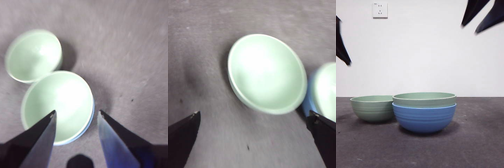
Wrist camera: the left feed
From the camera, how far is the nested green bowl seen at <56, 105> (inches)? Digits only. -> 13.7
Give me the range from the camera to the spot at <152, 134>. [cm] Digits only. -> 29.6
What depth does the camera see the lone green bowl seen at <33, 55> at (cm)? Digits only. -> 40.5
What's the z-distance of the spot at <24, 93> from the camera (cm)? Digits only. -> 38.5
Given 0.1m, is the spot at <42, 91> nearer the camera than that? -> no
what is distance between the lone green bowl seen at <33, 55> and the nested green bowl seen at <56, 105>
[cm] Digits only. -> 15.2
